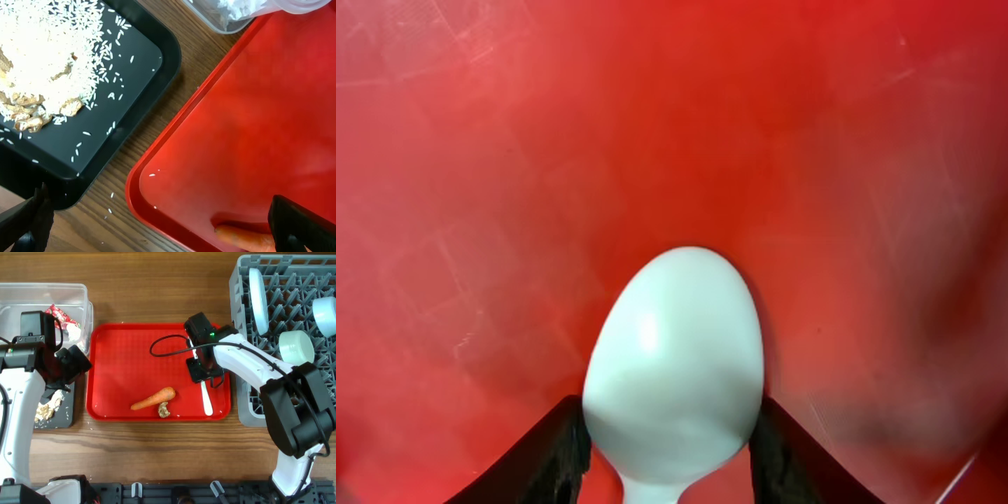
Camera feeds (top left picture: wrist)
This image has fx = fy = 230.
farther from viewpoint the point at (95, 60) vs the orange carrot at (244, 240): the orange carrot at (244, 240)
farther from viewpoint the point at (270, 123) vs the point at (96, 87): the point at (270, 123)
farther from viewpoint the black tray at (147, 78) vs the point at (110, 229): the point at (110, 229)
